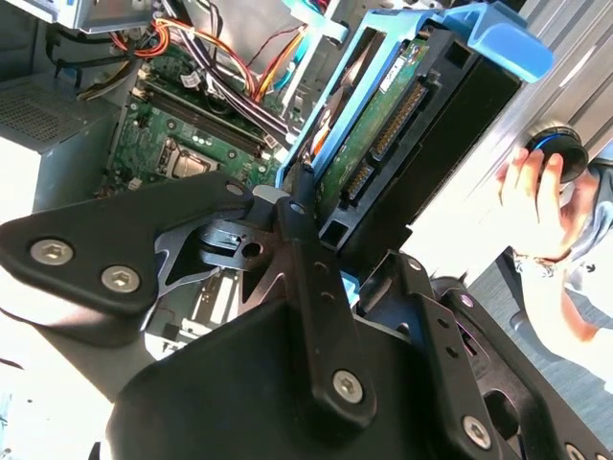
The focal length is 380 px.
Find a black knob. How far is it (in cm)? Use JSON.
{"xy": [561, 152], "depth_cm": 40.3}
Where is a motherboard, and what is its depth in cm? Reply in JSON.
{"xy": [181, 135], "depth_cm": 43.3}
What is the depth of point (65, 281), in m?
0.063
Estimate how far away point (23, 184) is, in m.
0.314
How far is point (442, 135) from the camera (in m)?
0.109
